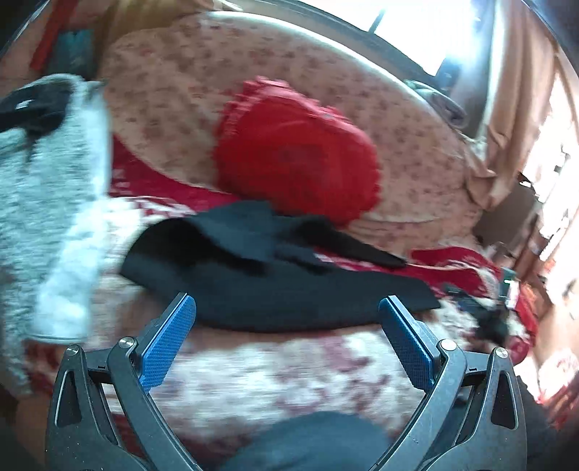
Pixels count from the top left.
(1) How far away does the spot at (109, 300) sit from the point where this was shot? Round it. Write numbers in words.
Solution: eighteen centimetres
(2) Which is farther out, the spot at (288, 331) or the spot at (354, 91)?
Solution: the spot at (354, 91)
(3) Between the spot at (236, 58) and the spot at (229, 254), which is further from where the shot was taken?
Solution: the spot at (236, 58)
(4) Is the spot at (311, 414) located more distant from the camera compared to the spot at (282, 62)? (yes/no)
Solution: no
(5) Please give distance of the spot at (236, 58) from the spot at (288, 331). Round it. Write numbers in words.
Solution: sixty-seven centimetres
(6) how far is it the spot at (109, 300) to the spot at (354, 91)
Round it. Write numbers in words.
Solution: seventy-four centimetres
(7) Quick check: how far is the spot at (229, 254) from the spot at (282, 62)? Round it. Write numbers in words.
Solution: fifty-six centimetres
